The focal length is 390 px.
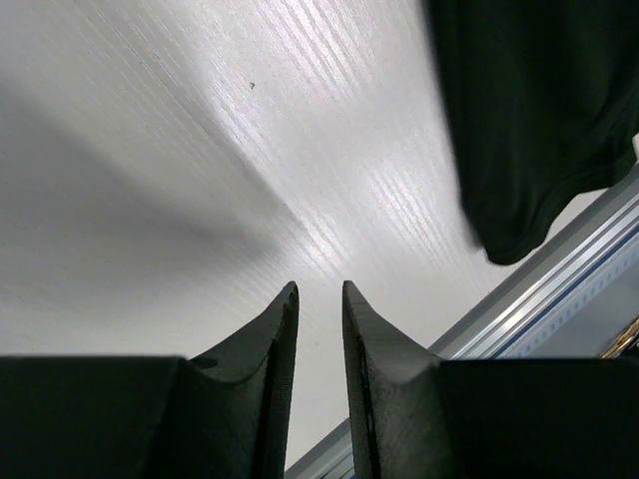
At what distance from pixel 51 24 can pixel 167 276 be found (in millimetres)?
84

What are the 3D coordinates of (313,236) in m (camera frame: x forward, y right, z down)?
(0.170, -0.004, -0.003)

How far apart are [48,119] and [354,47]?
0.307ft

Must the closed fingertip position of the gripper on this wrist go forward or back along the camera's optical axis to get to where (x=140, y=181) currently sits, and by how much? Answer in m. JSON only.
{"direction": "back", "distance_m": 0.028}

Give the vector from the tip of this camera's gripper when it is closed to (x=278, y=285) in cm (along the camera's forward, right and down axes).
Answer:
(2.7, -1.8, 0.2)

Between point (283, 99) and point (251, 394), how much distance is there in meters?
0.10

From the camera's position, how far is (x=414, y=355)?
81 millimetres

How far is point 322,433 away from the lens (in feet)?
0.93

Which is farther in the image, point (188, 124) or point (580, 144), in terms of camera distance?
point (580, 144)

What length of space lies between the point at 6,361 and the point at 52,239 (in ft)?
0.33

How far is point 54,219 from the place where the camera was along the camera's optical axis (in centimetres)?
11.5

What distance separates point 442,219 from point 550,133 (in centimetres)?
7.3

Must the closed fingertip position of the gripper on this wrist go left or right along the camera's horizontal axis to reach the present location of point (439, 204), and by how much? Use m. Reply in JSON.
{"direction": "right", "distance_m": 0.062}

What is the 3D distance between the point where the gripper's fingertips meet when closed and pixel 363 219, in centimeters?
4.6

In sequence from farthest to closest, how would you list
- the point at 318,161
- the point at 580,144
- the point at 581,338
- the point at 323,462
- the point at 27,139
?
the point at 581,338, the point at 323,462, the point at 580,144, the point at 318,161, the point at 27,139

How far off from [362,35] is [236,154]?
0.06m

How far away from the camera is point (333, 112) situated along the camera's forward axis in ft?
0.46

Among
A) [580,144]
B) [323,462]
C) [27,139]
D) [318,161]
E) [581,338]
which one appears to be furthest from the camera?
[581,338]

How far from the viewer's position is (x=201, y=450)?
4.9 centimetres

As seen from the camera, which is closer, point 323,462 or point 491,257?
point 491,257

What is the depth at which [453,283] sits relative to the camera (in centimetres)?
25.5

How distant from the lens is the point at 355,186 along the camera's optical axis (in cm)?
16.5

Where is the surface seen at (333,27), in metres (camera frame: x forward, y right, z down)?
(0.123, 0.003, -0.068)

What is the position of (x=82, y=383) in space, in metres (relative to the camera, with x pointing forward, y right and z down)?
(0.034, -0.021, 0.012)

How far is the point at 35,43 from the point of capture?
0.301ft

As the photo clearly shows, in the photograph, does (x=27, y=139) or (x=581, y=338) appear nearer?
(x=27, y=139)

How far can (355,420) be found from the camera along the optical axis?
0.11m
